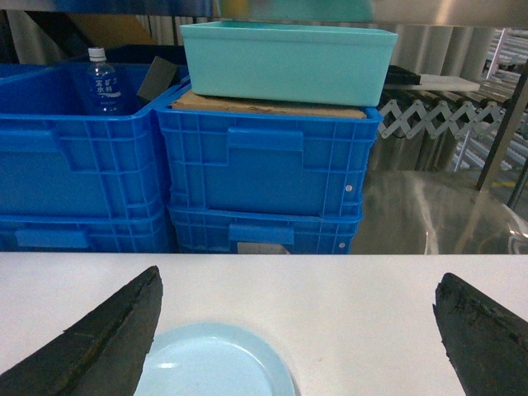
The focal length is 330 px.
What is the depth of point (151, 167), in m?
0.48
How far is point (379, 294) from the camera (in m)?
0.45
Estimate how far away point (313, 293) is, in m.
0.45
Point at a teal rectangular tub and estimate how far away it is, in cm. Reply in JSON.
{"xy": [285, 62], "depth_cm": 47.8}
